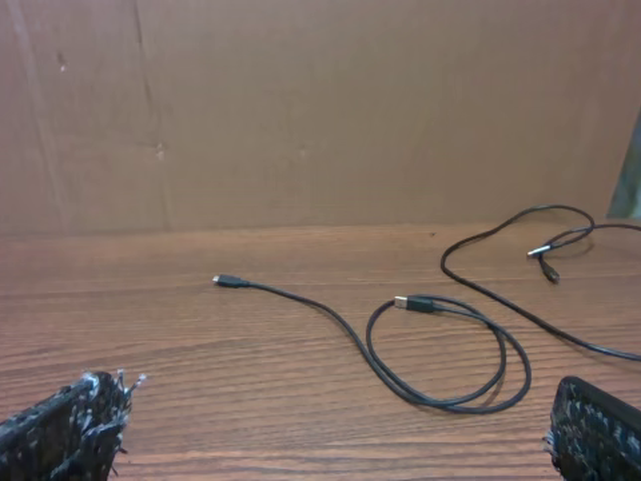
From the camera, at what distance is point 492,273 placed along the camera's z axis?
1.658 ft

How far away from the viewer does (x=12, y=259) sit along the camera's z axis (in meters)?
0.563

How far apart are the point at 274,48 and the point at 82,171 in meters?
0.308

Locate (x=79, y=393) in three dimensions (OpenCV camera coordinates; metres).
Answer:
(-0.044, 0.028, 0.082)

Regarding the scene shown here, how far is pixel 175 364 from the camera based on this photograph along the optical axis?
14.90 inches

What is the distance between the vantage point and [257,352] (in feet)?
1.278

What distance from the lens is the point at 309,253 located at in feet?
1.841

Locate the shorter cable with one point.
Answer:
(417, 306)

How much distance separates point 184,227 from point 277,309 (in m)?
0.258

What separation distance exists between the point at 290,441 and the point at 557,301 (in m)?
0.320

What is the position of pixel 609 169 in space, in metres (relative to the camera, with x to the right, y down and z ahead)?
(0.435, -0.107, 0.624)

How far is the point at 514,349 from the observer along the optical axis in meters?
0.382

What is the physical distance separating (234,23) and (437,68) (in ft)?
0.861

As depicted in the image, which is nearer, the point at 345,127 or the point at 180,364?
the point at 180,364

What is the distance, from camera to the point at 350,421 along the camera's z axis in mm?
317

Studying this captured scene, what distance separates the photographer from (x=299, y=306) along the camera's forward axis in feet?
1.488

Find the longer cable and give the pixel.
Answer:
[549,273]

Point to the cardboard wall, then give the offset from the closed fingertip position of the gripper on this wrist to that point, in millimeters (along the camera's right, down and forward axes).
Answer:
(319,108), offset (-5, -209, 481)

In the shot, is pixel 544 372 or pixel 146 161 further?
pixel 146 161

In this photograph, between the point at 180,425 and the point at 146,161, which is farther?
the point at 146,161
